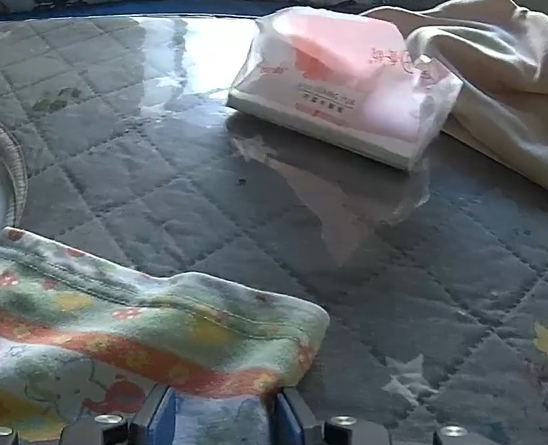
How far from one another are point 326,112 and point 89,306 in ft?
0.555

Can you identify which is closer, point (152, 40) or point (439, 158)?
point (439, 158)

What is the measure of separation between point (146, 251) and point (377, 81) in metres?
0.153

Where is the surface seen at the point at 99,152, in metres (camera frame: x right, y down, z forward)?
(-0.101, -0.043, 0.282)

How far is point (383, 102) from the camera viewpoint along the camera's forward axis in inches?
10.50

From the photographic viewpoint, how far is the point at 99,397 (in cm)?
14.8

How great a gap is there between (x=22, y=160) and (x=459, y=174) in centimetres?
26.3

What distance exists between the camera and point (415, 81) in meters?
0.256

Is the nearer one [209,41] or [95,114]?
[95,114]

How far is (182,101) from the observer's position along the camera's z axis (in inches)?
12.92

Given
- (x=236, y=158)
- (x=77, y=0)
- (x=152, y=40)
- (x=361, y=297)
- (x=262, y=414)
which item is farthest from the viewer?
(x=77, y=0)

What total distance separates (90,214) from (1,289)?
0.065m

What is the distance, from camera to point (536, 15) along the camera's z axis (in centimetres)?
35.0

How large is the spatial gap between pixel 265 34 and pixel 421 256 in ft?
0.547

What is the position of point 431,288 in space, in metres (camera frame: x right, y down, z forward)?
(0.072, 0.029, 0.222)

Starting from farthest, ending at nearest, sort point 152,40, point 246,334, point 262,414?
1. point 152,40
2. point 246,334
3. point 262,414

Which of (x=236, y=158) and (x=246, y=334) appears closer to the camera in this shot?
(x=246, y=334)

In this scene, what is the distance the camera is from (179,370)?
0.509 feet

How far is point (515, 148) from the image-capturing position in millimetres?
292

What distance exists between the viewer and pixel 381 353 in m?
0.194

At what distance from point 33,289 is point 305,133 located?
17.6cm

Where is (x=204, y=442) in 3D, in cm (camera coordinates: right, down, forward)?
(-2.0, 6.6, 13.9)

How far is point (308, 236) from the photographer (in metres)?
0.239
